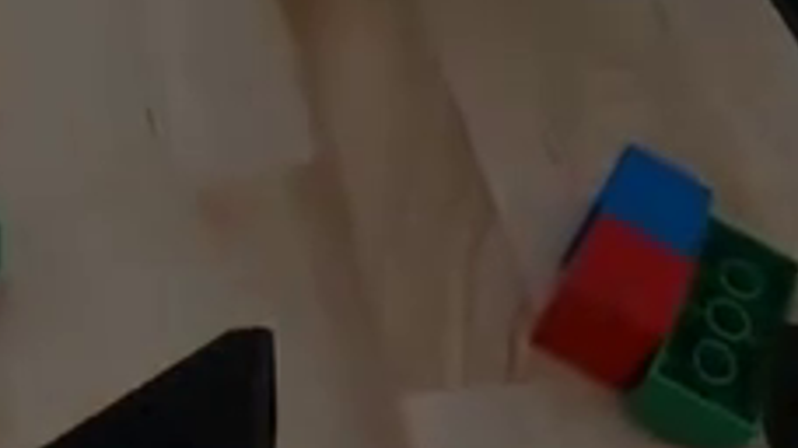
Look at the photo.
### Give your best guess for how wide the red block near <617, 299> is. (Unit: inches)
about 1.2 inches

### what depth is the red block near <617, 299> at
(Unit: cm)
about 29.7 centimetres

